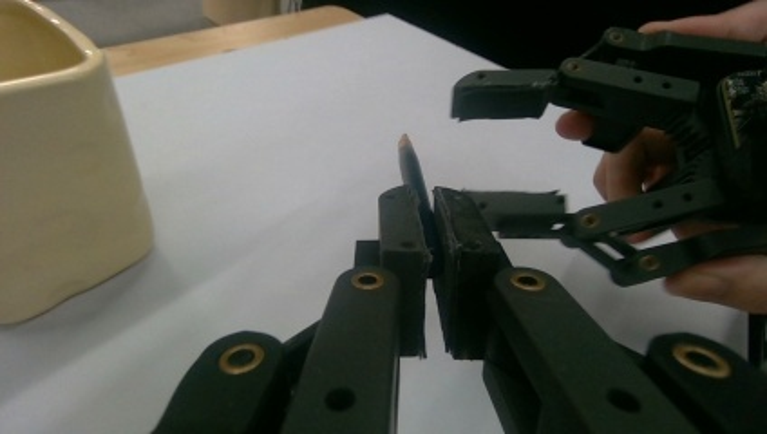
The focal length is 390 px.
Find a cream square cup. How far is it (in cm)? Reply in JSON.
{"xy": [75, 219], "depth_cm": 16.4}
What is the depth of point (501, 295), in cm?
7.0
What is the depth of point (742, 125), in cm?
13.7
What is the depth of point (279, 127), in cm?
33.0
